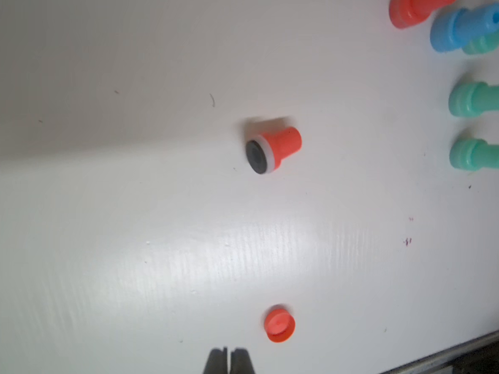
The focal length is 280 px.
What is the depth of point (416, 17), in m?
0.200
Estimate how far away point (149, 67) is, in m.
0.176
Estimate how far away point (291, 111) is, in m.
0.207
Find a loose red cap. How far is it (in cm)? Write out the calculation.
Position in the image: (280, 325)
Opposite edges: (266, 333), (291, 316)
Apparent span = √((291 − 266)² + (333 − 316)²) = 30 px
Physical span ≈ 2.6 cm
Distance = focal length × physical span ÷ apparent span = 280 × 2.6 ÷ 30 = 24.3 cm
